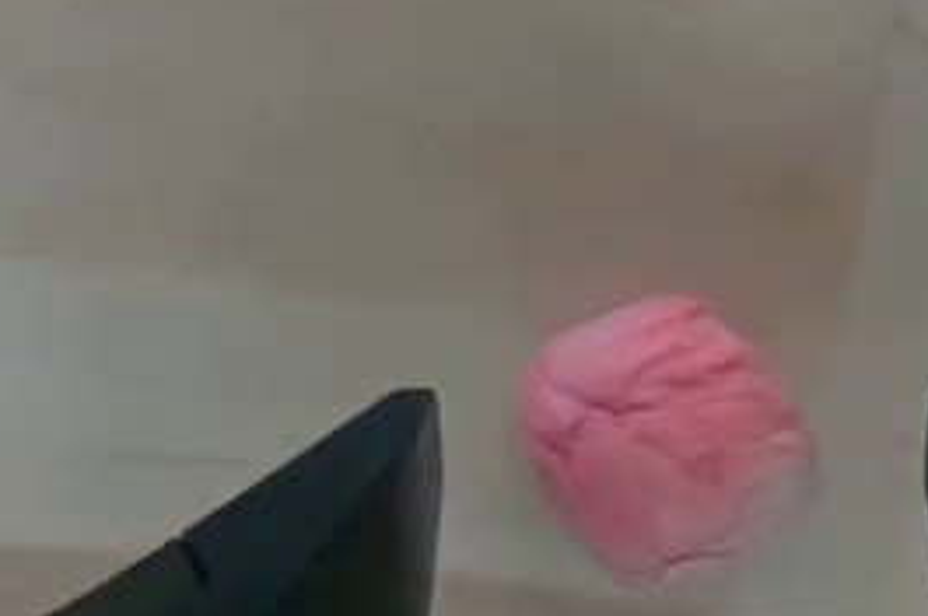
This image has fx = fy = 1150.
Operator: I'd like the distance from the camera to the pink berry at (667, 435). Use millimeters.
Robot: 95 mm
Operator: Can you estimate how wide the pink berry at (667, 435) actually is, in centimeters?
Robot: 2.2 cm
